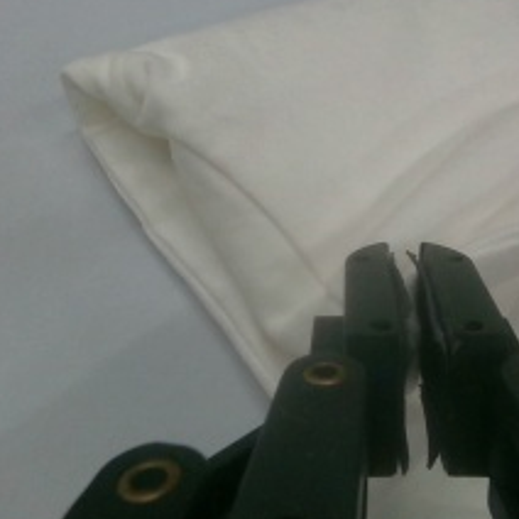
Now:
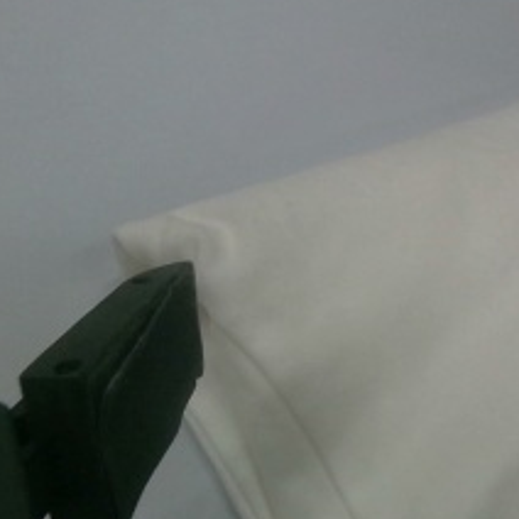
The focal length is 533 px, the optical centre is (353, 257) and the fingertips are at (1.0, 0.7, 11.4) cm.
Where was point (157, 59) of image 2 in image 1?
out of view
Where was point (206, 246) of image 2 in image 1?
[157, 67]
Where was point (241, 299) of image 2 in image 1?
[195, 112]
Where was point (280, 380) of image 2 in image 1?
[245, 182]
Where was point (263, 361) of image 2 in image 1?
[224, 165]
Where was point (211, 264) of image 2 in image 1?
[163, 82]
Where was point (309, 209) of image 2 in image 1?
[262, 34]
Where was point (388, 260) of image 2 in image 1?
[347, 81]
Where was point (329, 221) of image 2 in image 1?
[283, 46]
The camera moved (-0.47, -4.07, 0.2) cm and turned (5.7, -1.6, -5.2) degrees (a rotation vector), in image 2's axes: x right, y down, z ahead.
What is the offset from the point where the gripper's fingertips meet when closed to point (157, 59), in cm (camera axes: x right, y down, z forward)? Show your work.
Match in image 1: out of view, so can't triangulate
Estimated depth ~ 25.3 cm
Right of the camera = (x - centre x) * depth / focal length = (157 - 353) * 25.3 / 533 = -9.3 cm
Down from the camera = (y - centre y) * depth / focal length = (59 - 257) * 25.3 / 533 = -9.4 cm
From the fingertips = (right, down, depth) - fingertips = (-9.3, -9.4, 25.3) - (1.0, 0.7, 11.4) = (-10.3, -10.1, 13.9) cm
Is that point where the fingertips would close? no
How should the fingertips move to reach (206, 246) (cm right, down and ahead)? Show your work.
Match in image 1: (157, 67)
Lens distortion: small
Without the rotation = (157, 67) rotated by (-5.7, 1.6, 5.2) degrees = (194, 111)
Shift in y = 111 - 246 = -135 px
Pixels from centre = 111 - 257 = -146 px
Depth = (focal length * move down - pixels from centre * move ahead) / shift = (533 * (-4.07) - (-146) * 0.2) / (-135) = (-2169.31 - (-29.2)) / (-135) = -2140.11 / (-135) = 15.9 cm
Right of the camera = (x - centre x) * depth / focal length = (206 - 353) * 15.9 / 533 = -4.4 cm
Down from the camera = (y - centre y) * depth / focal length = (246 - 257) * 15.9 / 533 = -0.3 cm
From the fingertips = (right, down, depth) - fingertips = (-4.4, -0.3, 15.9) - (1.0, 0.7, 11.4) = (-5.4, -1.0, 4.5) cm
Is that point where the fingertips would close? no
